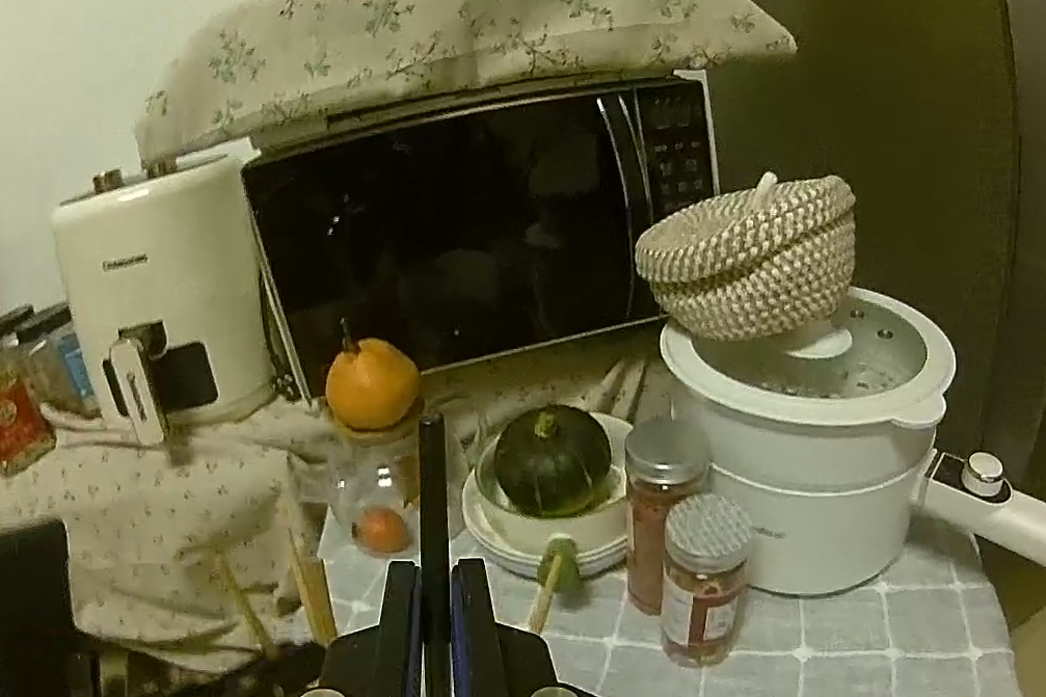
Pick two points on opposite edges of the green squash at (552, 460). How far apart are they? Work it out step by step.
Real size ~ 9.2 cm
Edges: (552, 404), (552, 516)
Apparent size = 516 - 404 = 112 px
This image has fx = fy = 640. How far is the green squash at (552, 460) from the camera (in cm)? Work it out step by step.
Depth = focal length * real size / apparent size = 640 * 9.2 / 112 = 52.6 cm
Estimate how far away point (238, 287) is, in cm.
66.6
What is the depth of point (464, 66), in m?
0.485
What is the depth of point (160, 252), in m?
0.595
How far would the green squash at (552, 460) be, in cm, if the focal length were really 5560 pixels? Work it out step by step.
Depth = focal length * real size / apparent size = 5560 * 9.2 / 112 = 456.7 cm
